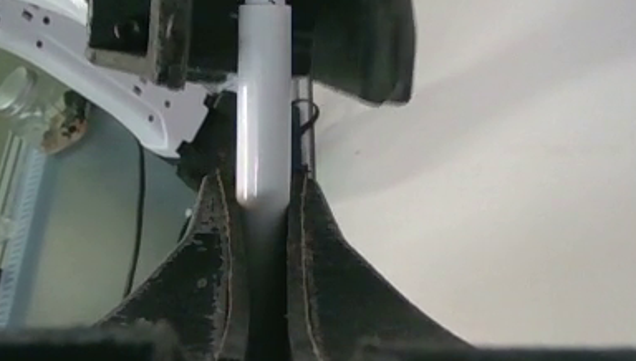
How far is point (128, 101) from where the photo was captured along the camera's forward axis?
0.561m

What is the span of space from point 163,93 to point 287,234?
0.482m

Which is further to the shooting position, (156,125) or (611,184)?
(156,125)

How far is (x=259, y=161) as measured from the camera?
0.115 metres

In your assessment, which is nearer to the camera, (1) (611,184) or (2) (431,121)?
(1) (611,184)

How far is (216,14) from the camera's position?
0.584 ft

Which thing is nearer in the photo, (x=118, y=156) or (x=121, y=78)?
(x=121, y=78)

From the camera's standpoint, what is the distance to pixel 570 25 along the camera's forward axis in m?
0.620

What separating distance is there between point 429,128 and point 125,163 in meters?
0.431

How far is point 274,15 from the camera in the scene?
11.4cm

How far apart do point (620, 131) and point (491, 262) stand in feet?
0.458

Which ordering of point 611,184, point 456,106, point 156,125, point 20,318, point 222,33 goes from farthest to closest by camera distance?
point 20,318
point 456,106
point 156,125
point 611,184
point 222,33

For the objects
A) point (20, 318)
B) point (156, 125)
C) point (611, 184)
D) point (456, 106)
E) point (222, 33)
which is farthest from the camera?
point (20, 318)

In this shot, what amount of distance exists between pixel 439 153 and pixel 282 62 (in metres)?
0.537

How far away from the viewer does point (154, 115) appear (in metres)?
0.573

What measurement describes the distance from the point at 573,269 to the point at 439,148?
0.165 metres

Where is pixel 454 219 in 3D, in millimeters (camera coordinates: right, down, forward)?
(112, 31, 604)

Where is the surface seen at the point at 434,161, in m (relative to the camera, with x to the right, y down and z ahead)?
(0.102, -0.018, 0.641)

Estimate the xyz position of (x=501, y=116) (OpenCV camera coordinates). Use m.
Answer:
(0.156, -0.056, 0.621)

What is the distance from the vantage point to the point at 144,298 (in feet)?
0.282

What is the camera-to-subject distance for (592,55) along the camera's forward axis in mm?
595

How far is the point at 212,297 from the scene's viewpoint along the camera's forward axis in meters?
0.086

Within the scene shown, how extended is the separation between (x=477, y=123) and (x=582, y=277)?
0.549ft
